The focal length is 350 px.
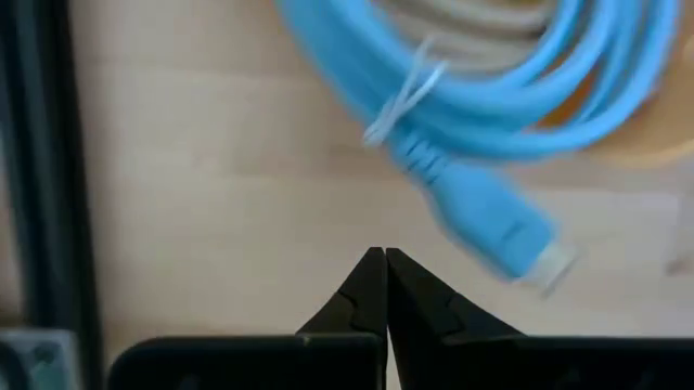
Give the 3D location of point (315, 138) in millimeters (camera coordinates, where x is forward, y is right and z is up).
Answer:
(168, -17, 29)

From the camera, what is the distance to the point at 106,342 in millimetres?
178

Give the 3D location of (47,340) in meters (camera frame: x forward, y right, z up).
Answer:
(0.159, -0.139, -0.065)

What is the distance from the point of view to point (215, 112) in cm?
16.3

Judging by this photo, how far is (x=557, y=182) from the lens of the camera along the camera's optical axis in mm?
178

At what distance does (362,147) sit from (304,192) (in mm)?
36

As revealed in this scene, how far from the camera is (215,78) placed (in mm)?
160

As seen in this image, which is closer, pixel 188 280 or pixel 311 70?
pixel 311 70

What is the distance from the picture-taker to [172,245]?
0.177 m

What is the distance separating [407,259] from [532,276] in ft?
0.422

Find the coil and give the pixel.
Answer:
[489, 98]

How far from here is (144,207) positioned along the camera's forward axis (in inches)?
6.78

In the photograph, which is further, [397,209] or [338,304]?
[397,209]

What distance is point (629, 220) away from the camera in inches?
7.27

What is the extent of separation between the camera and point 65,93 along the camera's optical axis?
0.148m

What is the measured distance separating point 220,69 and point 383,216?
10.3 cm

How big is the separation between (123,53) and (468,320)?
0.581ft

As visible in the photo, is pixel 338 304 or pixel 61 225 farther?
pixel 61 225
